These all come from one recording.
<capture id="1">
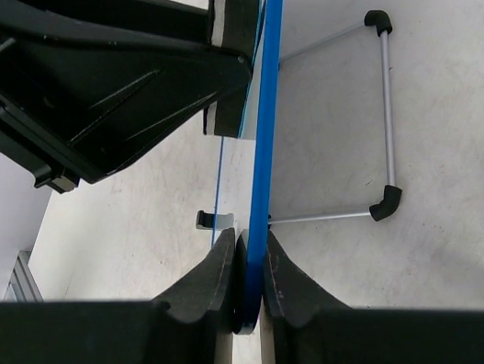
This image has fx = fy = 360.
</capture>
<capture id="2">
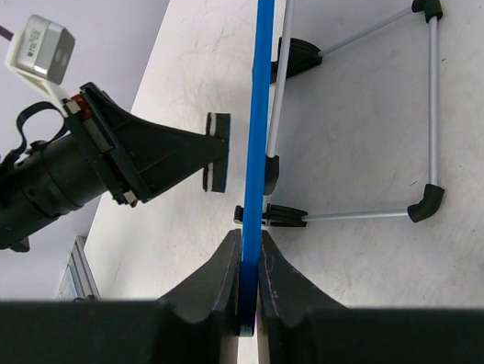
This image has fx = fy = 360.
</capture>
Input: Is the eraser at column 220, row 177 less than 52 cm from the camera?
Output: Yes.
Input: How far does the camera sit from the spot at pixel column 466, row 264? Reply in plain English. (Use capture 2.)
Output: It's roughly 19.4 cm from the lens.
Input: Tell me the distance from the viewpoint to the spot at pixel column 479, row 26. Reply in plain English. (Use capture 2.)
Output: Maybe 22.1 cm.
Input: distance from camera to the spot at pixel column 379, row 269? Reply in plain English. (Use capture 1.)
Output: Somewhere near 22.9 cm.
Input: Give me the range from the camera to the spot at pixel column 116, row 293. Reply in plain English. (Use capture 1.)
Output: The camera is 45.2 cm from the spot at pixel column 116, row 293.
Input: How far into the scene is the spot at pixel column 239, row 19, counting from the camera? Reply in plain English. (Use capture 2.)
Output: Looks like 46.3 cm.
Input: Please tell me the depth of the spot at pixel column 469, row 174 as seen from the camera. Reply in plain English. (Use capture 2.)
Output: Somewhere near 20.4 cm.
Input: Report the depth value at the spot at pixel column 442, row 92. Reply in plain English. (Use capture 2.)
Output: About 22.9 cm from the camera.
